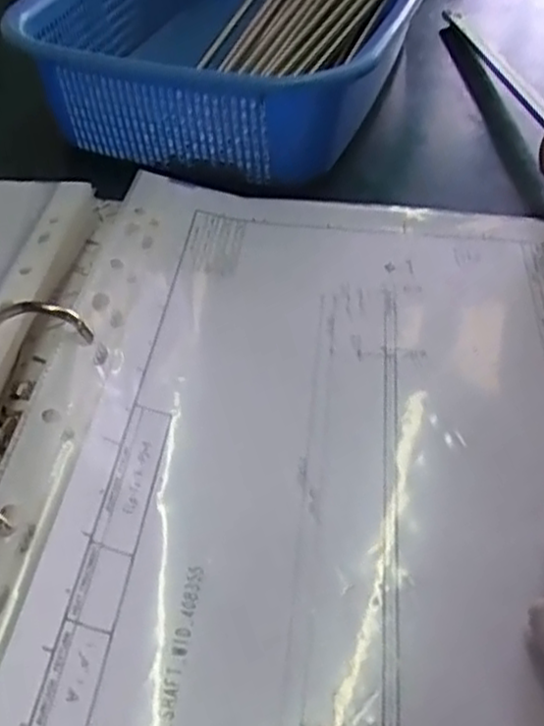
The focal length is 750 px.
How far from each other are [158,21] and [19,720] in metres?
0.468

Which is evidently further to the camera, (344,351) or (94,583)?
(344,351)

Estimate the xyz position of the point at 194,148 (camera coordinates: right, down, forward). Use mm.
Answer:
(-40, -112, 387)

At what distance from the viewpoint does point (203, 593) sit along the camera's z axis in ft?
0.722

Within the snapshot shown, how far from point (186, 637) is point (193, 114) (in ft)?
0.838

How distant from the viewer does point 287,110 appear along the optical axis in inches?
13.94

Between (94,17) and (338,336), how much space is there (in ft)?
0.996

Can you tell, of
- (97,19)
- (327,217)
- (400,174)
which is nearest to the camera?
(327,217)

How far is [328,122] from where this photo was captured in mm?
370

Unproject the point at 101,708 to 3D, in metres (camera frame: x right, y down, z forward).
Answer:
(-0.043, 0.087, 0.194)

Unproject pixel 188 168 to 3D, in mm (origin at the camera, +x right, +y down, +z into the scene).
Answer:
(-45, -104, 397)

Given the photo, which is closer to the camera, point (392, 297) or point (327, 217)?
point (392, 297)

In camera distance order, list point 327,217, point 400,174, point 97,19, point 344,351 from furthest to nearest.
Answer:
1. point 400,174
2. point 97,19
3. point 327,217
4. point 344,351

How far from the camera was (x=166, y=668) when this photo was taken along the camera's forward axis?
20.4 centimetres

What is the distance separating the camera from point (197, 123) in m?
0.374

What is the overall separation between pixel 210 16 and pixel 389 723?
51.2 cm

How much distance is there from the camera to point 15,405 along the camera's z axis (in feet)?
0.966

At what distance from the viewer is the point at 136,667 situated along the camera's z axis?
0.203 metres

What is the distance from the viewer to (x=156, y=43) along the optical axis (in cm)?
52.0

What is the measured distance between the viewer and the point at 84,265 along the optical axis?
0.353 m

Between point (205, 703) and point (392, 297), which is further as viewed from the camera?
point (392, 297)

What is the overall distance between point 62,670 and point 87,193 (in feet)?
0.754
